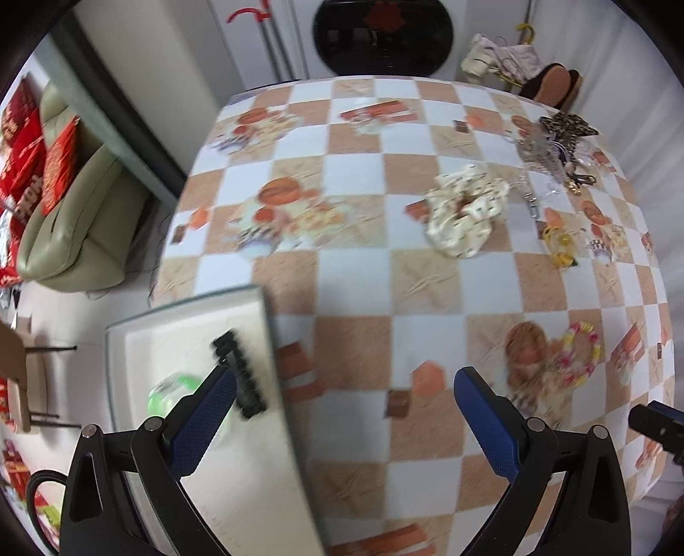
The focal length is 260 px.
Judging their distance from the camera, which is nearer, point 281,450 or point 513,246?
point 281,450

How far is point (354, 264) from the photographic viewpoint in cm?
23.8

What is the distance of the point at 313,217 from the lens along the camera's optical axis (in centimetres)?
25.6

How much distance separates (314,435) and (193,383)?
122mm

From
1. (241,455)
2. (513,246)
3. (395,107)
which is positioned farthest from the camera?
(395,107)

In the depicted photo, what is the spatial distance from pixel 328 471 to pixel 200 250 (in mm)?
255

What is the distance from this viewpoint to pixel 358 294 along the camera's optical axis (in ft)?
0.75

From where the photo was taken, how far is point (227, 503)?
0.17 m

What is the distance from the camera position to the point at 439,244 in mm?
231

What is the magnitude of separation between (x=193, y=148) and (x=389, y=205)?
0.86 meters

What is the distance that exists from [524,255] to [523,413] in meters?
0.16

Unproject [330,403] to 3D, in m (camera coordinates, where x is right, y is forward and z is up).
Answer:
(-0.012, 0.204, -0.092)

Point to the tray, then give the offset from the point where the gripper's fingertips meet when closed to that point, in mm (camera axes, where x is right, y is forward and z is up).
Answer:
(265,428), offset (-67, 66, -81)

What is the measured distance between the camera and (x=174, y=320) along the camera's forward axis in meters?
0.23

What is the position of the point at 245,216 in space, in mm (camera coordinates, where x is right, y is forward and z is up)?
(-109, 264, 82)

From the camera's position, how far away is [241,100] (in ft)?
1.11

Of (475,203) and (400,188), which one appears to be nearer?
(475,203)

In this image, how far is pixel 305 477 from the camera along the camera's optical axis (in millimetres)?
185
